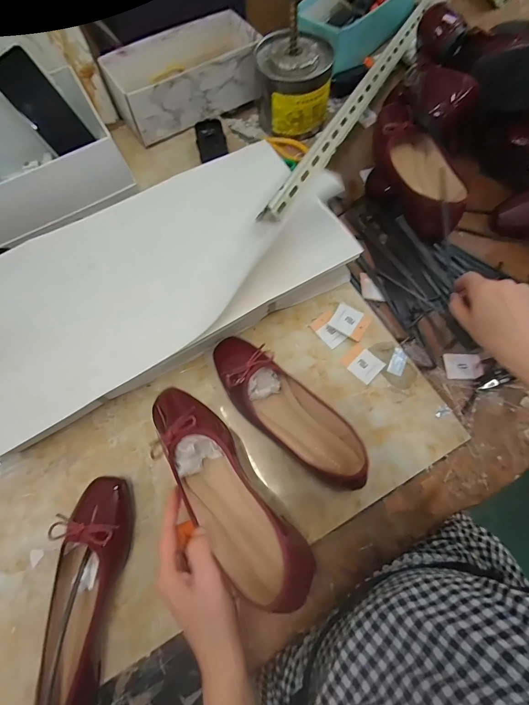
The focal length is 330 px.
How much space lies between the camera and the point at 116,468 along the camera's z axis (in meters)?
0.432

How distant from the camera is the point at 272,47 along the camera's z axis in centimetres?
55.6

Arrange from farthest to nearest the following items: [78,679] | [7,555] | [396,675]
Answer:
[7,555]
[78,679]
[396,675]

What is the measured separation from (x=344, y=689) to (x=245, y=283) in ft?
1.378

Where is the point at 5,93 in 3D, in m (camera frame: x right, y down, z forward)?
(-0.395, -0.395, 0.501)

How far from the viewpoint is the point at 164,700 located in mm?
364

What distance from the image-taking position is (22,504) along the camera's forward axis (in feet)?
1.401

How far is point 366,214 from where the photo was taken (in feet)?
1.931

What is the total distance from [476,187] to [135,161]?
62.7 centimetres

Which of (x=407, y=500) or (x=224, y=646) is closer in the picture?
(x=224, y=646)

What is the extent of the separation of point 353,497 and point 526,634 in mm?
209

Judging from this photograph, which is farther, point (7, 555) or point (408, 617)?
point (7, 555)

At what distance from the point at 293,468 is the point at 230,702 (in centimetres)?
21.8

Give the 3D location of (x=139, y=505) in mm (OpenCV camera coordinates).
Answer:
(-159, 194, 418)

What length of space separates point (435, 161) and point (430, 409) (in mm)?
377

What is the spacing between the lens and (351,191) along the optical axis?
61.7 cm

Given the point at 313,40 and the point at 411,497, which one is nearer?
the point at 411,497

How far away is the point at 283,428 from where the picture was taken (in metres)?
0.430

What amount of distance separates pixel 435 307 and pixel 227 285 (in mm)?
327

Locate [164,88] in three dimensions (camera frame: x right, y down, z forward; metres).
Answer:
(-0.167, -0.441, 0.549)

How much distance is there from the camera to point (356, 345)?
475 mm

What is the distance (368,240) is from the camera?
0.547 meters

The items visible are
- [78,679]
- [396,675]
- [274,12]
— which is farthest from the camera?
[274,12]
